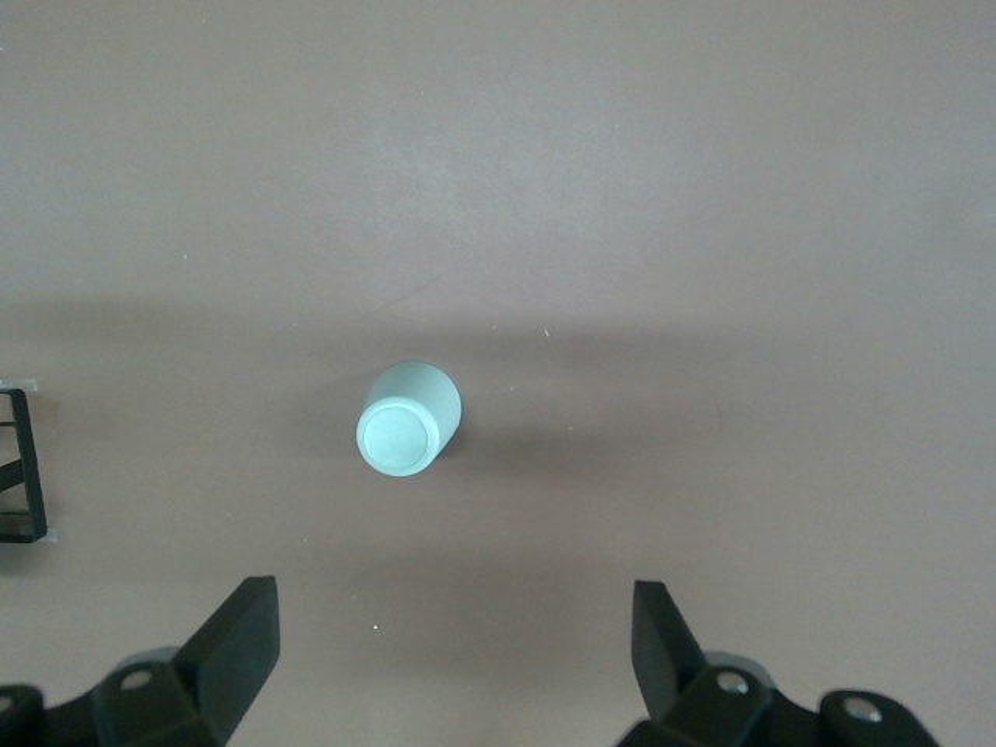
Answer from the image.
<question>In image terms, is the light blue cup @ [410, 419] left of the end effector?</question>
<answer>yes</answer>
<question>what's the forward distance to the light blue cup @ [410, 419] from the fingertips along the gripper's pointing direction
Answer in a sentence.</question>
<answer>Only counting the approach direction, the light blue cup @ [410, 419] is forward of the fingertip plane by 23.7cm.</answer>
